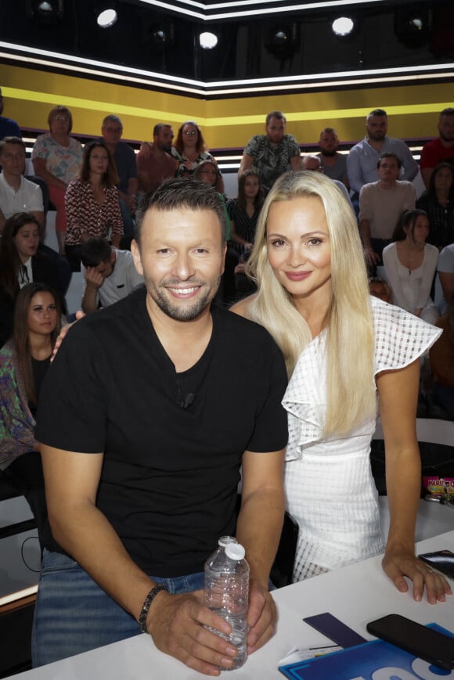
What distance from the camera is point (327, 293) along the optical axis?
204 cm

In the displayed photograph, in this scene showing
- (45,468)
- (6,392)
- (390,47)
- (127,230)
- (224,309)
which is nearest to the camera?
(45,468)

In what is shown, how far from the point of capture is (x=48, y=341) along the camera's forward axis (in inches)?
156

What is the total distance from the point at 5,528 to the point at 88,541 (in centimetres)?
175

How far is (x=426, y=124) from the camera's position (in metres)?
8.70

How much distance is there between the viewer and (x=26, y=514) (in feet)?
10.7

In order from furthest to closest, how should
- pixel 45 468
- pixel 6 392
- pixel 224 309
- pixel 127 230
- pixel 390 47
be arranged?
pixel 390 47
pixel 127 230
pixel 6 392
pixel 224 309
pixel 45 468

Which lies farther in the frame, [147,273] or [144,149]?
[144,149]

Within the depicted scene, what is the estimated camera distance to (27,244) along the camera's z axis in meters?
5.03

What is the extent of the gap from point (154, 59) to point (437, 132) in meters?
3.58

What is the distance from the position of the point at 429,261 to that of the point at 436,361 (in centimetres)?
199

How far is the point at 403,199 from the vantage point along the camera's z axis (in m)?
6.64

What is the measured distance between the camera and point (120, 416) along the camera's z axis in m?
1.66

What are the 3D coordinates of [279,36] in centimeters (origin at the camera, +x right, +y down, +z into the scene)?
(67, -384, 926)

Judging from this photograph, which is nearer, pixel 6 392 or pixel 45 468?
pixel 45 468

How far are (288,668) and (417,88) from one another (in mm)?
8597

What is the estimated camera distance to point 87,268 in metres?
5.48

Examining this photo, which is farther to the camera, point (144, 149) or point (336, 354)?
point (144, 149)

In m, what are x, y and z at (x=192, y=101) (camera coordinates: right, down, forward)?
(-0.45, -3.15, 9.67)

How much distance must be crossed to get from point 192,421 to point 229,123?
8.56 metres

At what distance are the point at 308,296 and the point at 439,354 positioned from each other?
7.77 feet

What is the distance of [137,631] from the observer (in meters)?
1.64

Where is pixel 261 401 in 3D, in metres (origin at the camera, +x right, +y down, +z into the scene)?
(0.09, 0.15, 1.80)
